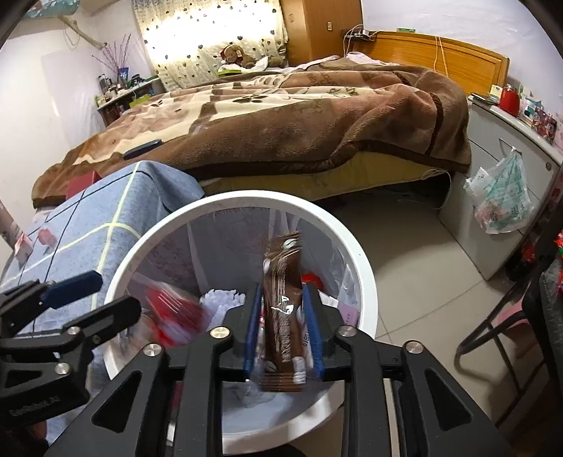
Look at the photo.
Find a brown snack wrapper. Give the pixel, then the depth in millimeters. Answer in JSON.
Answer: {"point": [282, 284], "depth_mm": 118}
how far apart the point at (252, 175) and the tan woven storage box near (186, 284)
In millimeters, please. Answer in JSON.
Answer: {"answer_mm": null}
